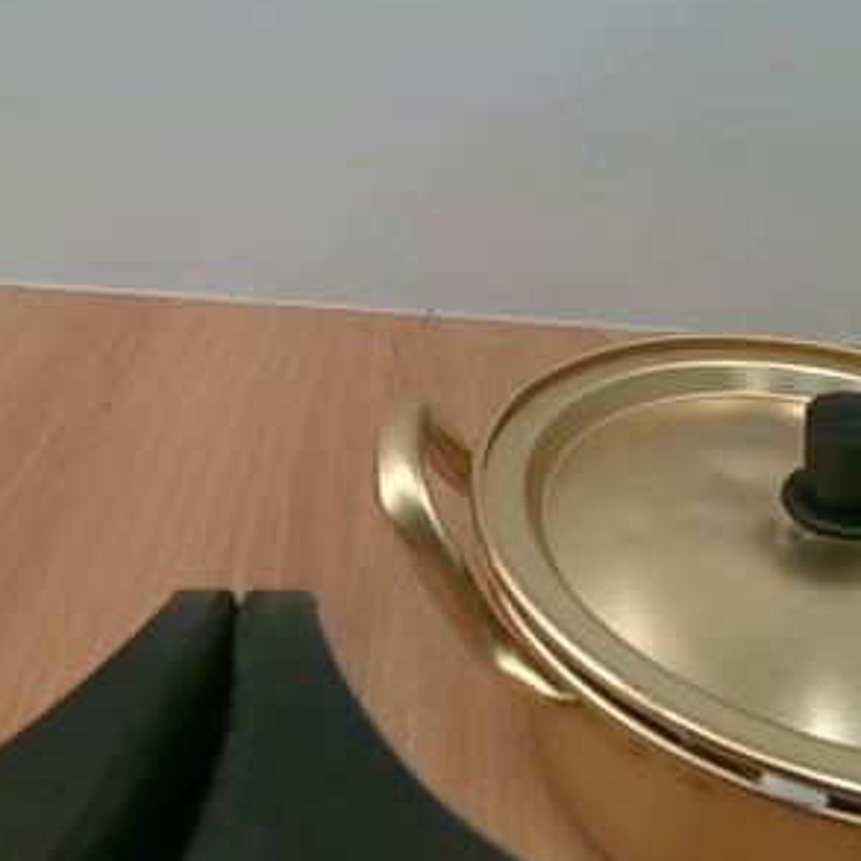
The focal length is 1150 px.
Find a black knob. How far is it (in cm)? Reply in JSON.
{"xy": [859, 436], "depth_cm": 24.5}
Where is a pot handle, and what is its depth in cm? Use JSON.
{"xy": [421, 442], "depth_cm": 26.9}
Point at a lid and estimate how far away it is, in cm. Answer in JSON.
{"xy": [847, 568], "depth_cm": 24.4}
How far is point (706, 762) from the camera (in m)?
0.209
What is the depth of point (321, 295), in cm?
51.1
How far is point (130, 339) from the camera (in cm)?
47.5
